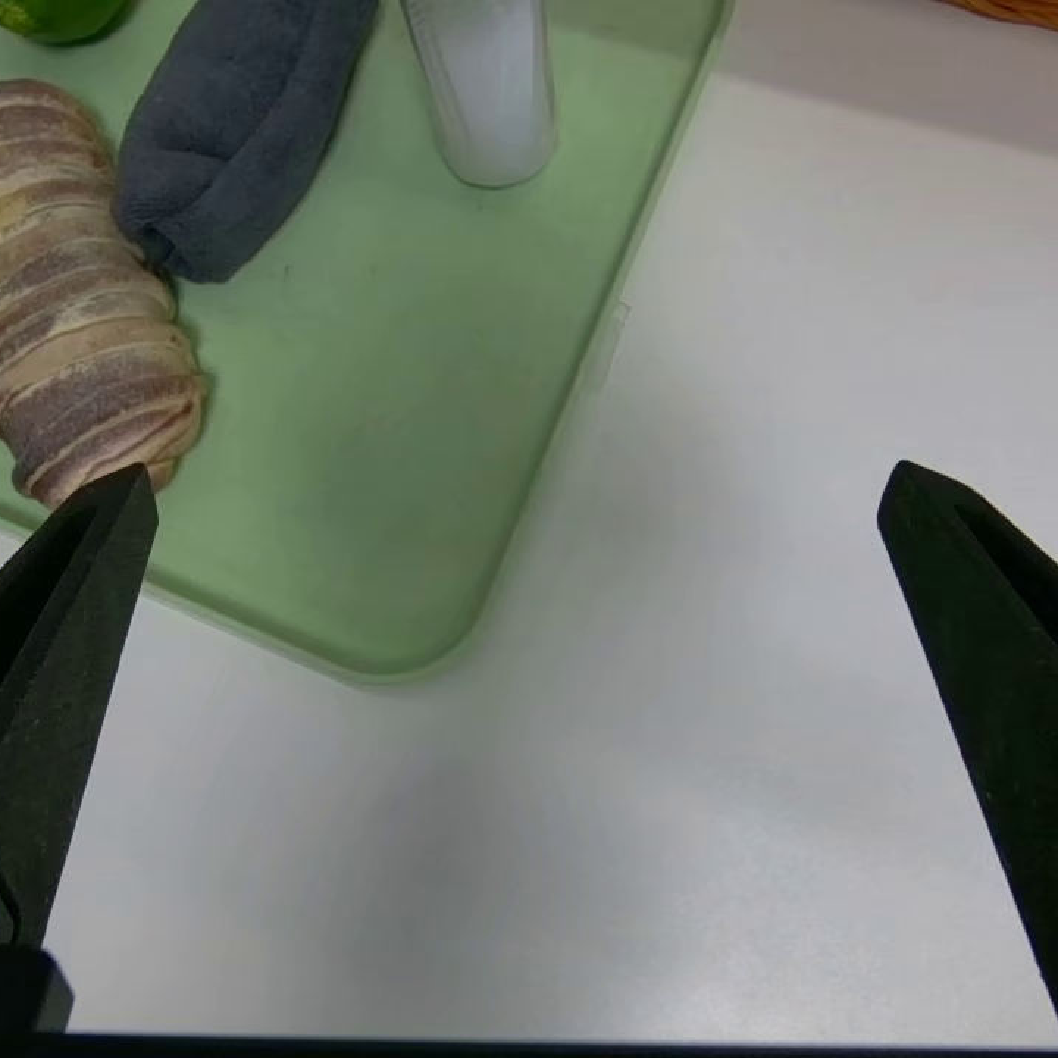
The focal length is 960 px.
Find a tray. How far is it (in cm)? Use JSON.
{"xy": [396, 340], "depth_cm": 31.1}
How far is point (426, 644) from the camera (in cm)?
29.1
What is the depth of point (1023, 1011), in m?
0.248
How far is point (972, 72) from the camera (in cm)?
29.9
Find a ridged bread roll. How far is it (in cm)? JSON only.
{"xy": [81, 376], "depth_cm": 28.1}
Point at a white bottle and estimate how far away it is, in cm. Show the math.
Pixel: (506, 130)
Edges: (433, 95), (551, 81)
Size in pixels = sqrt((551 - 433)^2 + (95 - 81)^2) = 119 px
Physical size ≈ 3.4 cm
Distance from the camera = focal length * physical size / size in pixels = 960 * 3.4 / 119 = 27.4 cm
